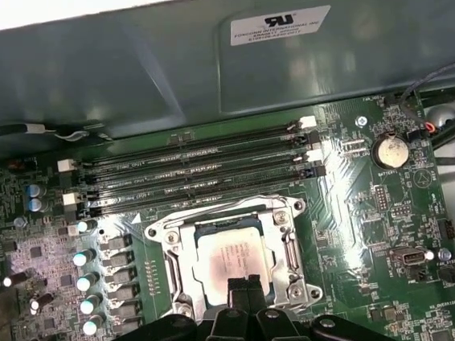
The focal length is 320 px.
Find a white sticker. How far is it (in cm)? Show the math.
Pixel: (289, 23)
Edges: (230, 33), (324, 18)
Apparent size = √((324 − 230)² + (33 − 18)²) = 95 px
Real size ≈ 3.0 cm
Distance from the camera = focal length × real size / apparent size = 320 × 3.0 / 95 = 10.1 cm
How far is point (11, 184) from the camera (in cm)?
20.3
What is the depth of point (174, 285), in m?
0.197
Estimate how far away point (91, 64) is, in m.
0.107
